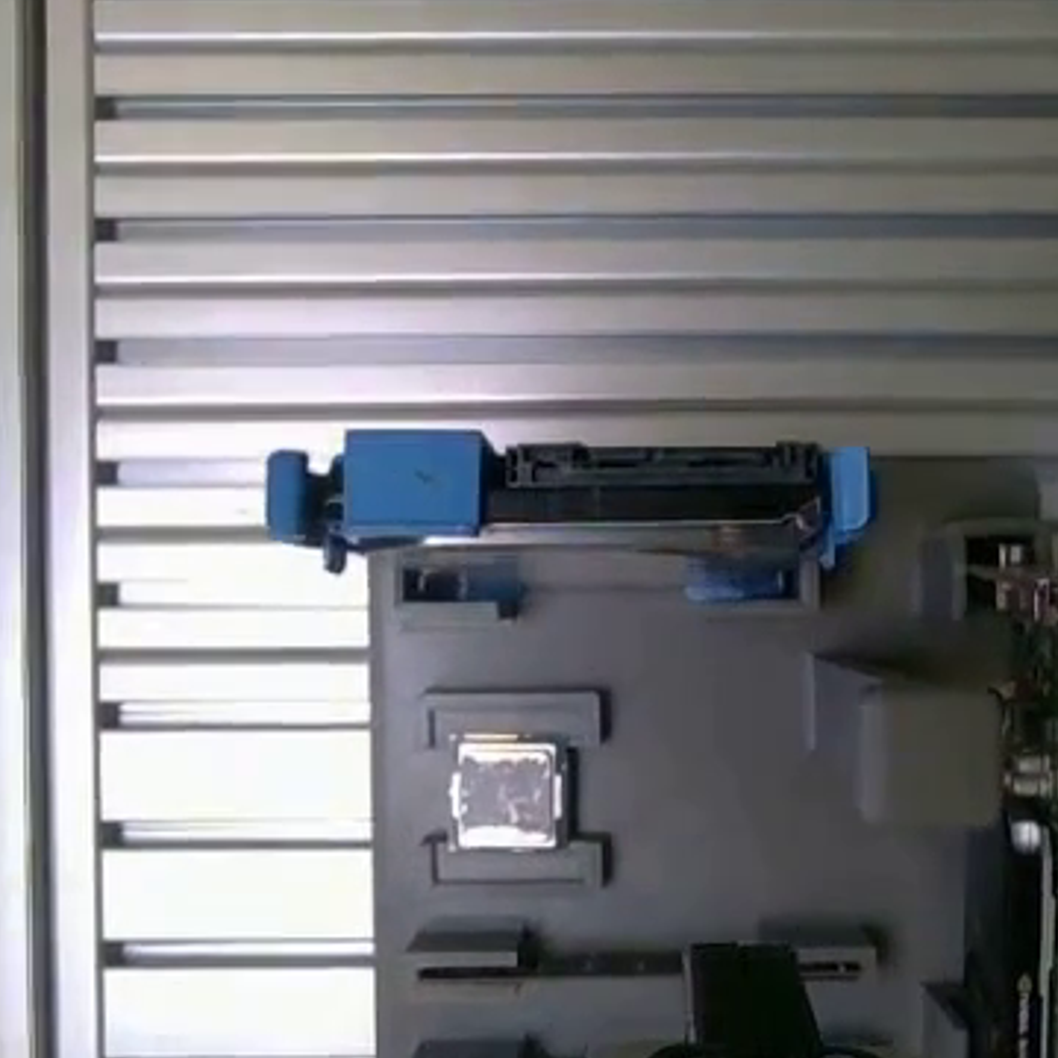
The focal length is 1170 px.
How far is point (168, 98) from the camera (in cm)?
37.7
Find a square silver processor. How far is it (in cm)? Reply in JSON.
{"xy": [512, 780], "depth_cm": 36.1}
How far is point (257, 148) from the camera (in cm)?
37.8
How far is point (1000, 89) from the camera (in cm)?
37.8
